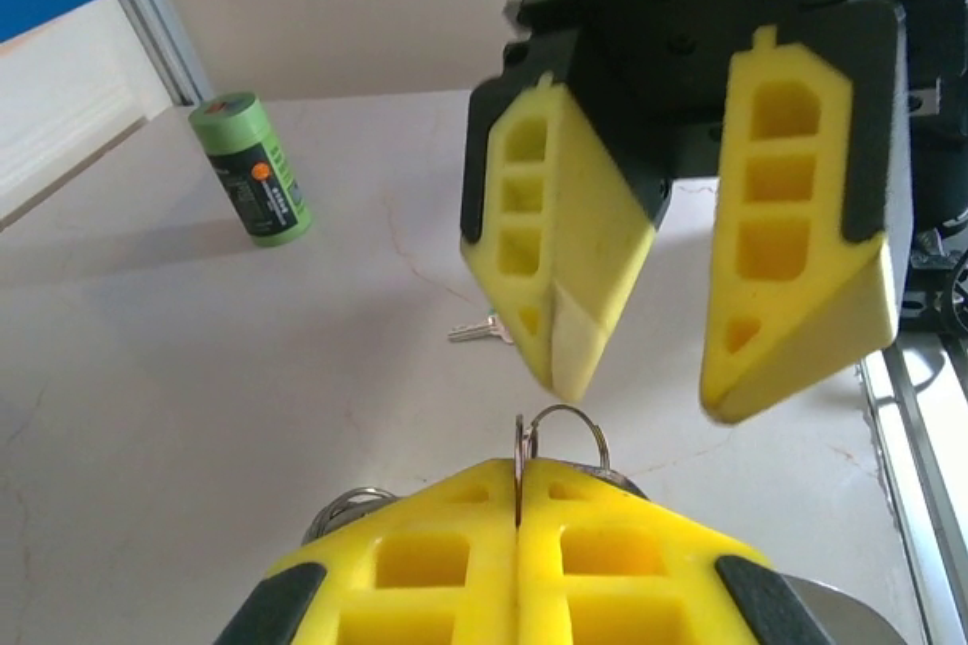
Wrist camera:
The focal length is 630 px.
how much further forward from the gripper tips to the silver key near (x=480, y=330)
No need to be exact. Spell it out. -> Two hundred fifty-one millimetres.
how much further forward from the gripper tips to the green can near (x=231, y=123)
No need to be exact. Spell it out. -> Three hundred forty-nine millimetres.
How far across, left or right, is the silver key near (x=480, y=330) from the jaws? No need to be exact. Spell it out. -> Left by twenty-two millimetres.
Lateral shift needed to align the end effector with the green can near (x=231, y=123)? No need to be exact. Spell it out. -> Left by one hundred ninety-three millimetres.
